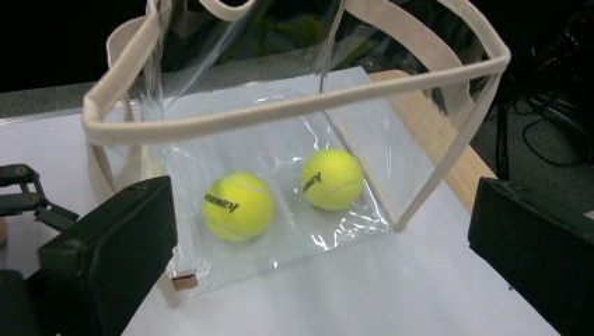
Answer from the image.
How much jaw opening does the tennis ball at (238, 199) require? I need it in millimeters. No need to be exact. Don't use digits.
sixty-four millimetres
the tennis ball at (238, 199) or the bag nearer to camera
the tennis ball
